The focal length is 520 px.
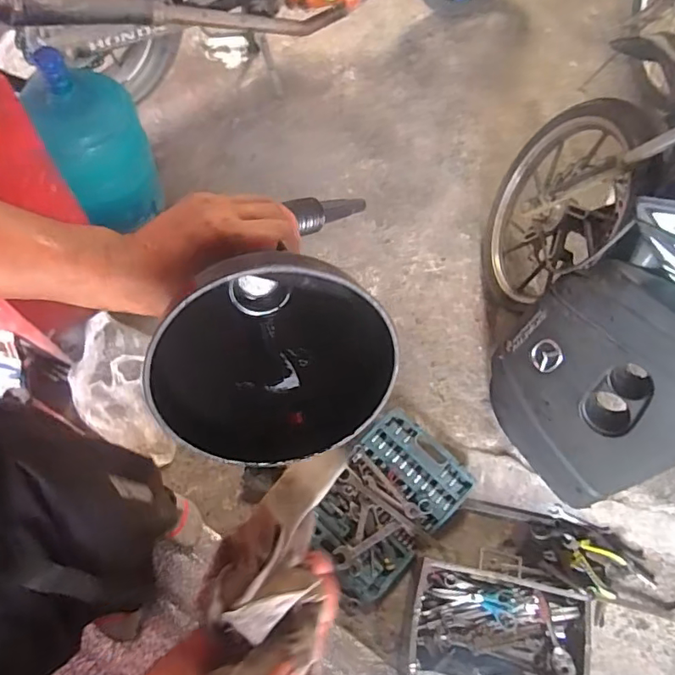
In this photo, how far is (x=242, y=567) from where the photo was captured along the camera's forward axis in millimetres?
285

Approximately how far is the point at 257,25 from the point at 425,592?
1.472 metres

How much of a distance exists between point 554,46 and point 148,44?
4.460 ft

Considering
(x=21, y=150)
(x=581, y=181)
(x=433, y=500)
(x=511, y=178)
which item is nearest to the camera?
(x=21, y=150)

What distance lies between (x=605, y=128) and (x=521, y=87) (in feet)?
2.288

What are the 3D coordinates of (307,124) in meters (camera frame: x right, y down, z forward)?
(-0.091, -0.647, 1.605)

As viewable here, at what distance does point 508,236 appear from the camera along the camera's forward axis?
143.6 centimetres

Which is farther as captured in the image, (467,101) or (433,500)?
(467,101)

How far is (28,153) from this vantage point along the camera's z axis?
88.4 cm

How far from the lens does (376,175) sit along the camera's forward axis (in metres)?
1.588

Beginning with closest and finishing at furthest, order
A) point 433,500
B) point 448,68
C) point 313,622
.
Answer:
1. point 313,622
2. point 433,500
3. point 448,68

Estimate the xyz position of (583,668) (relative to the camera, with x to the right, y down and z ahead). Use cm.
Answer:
(53.2, 71.6, 108.8)

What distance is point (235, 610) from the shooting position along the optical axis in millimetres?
265

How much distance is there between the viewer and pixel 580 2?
1920mm

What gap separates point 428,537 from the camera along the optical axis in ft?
3.998

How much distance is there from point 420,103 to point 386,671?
1.640 meters

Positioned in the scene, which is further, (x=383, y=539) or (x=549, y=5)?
(x=549, y=5)

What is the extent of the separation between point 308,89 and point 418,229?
58.8 cm

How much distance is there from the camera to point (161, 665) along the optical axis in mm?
308

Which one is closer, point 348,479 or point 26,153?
point 26,153

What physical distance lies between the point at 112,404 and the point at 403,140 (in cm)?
115.8

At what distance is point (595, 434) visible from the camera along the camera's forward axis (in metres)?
1.117

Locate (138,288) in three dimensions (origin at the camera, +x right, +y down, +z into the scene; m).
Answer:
(-0.133, -0.032, 0.347)
